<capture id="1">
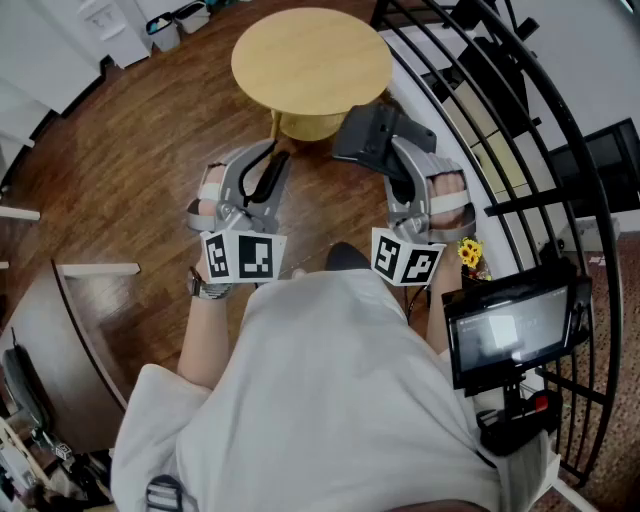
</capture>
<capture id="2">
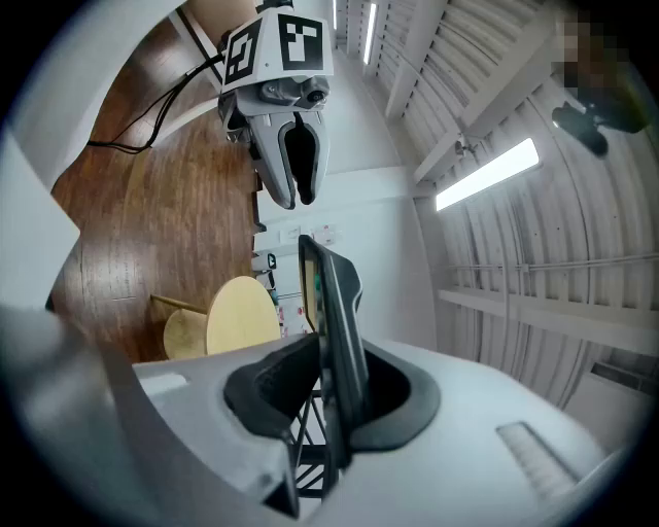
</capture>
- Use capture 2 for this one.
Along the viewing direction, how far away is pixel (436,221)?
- 2.09 m
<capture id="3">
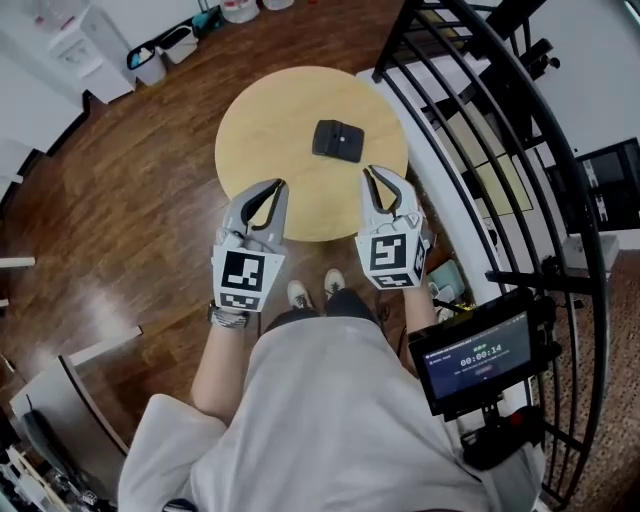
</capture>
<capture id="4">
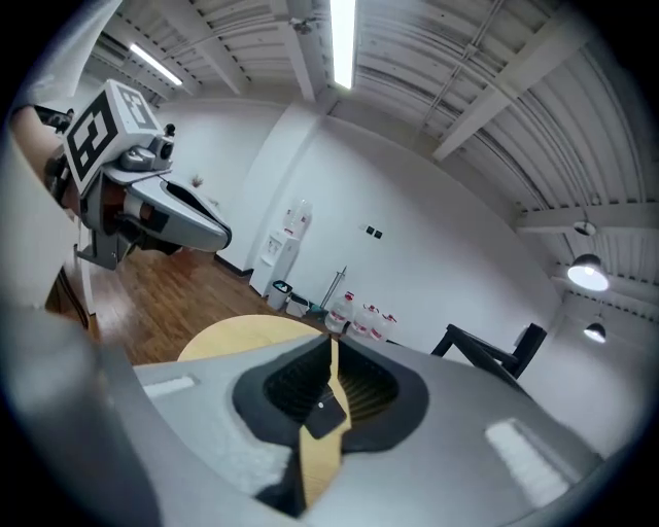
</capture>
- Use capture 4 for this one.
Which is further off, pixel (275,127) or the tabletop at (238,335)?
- pixel (275,127)
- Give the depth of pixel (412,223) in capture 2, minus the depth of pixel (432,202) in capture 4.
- 0.48 m
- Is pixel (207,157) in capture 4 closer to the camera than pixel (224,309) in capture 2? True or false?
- false
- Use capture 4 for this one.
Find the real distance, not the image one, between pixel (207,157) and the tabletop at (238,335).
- 2.93 m
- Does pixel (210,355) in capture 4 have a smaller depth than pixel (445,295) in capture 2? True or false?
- true
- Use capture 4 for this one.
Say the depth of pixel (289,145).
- 1.59 m
